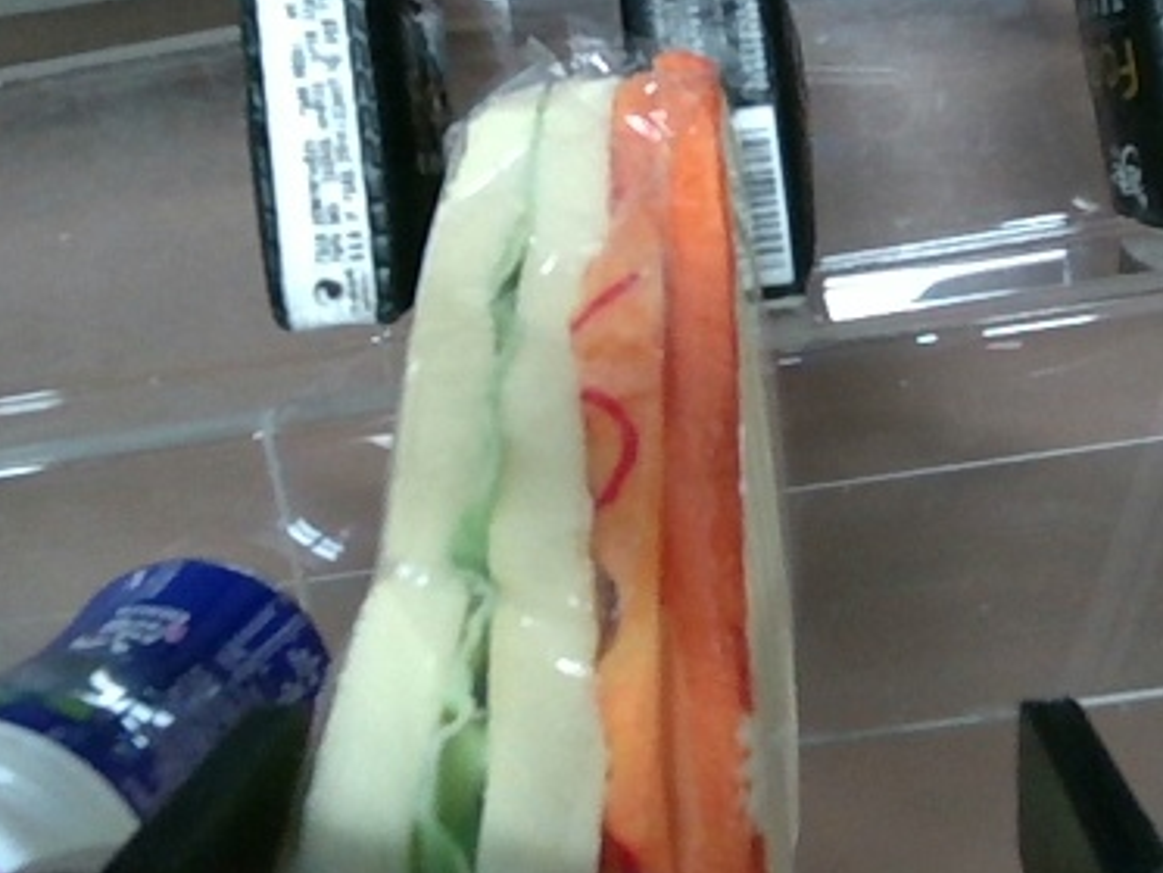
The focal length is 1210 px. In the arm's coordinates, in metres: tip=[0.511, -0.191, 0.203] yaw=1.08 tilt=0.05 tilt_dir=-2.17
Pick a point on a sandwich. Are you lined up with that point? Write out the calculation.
Sandwich: pixel (572, 612)
Where the gripper would land: (677, 713)
Gap right in the picture ≈ -0.010 m
Gap up in the picture ≈ 0.017 m
Picture right, in the arm's axes = (cos(yaw), sin(yaw)) = (cos(1.08), sin(1.08)) = (0.471, 0.882)
Picture up, in the arm's axes = (-sin(yaw), cos(yaw)) = (-0.882, 0.471)
Move = gap right × picture right + gap up × picture up = -0.010 × (0.471, 0.882) + 0.017 × (-0.882, 0.471) = (-0.020, -0.001) m
Target = tip + move = (0.511, -0.191) + (-0.020, -0.001) = (0.491, -0.192) m
Length of the move = √((-0.020)² + (-0.001)²) = 0.02002 m
Lined up (within 0.02 m)? 0.02002 ≥ 0.02, so no
